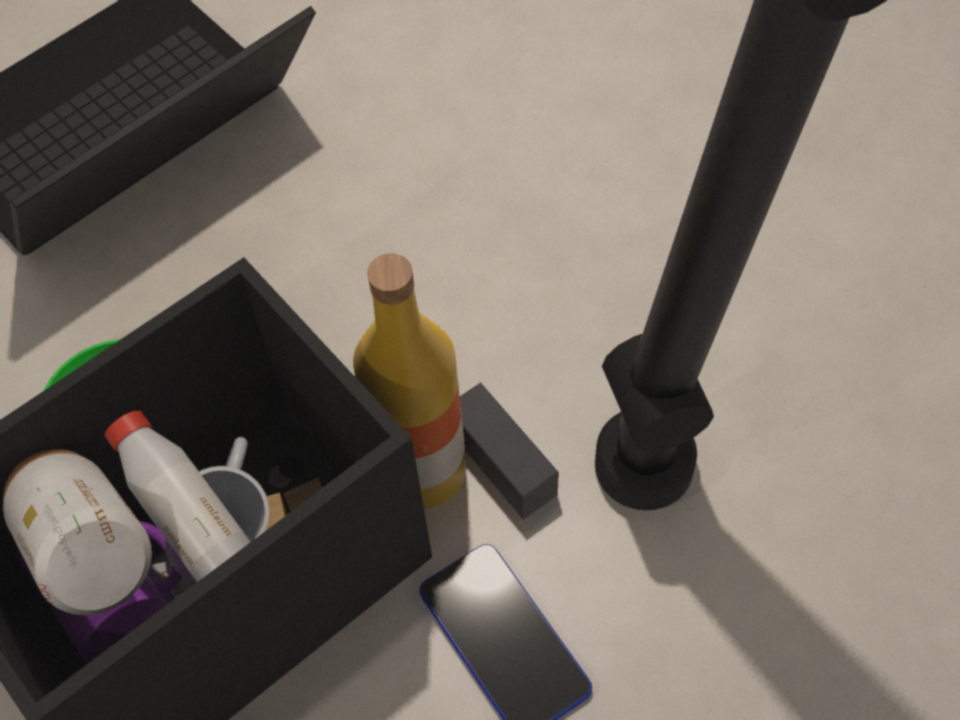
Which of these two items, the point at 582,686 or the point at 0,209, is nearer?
the point at 582,686

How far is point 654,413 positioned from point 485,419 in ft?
0.591

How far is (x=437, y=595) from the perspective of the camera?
1052 mm

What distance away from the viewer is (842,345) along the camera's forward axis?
116.6 cm

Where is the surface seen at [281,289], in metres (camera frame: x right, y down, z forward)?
(-0.186, -0.066, 1.216)

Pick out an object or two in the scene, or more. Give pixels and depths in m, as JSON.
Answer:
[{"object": "bottle", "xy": [175, 496], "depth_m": 0.884}, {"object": "laptop", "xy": [112, 92], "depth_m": 1.330}]

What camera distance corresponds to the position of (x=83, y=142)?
4.258ft

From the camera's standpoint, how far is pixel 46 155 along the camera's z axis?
4.232 ft

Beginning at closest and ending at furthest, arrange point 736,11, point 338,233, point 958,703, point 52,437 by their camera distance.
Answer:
point 52,437
point 958,703
point 338,233
point 736,11

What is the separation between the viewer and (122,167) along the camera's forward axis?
1187 millimetres

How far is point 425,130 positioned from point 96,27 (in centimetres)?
37.8

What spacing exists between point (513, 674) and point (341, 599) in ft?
0.483

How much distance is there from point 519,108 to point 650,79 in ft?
0.456

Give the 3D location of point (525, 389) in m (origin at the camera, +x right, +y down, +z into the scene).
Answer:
(0.040, 0.026, 1.154)

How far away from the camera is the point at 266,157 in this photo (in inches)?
51.03

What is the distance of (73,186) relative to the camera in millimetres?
1123

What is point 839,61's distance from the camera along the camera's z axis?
1.335m

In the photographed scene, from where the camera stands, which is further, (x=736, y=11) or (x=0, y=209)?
(x=736, y=11)
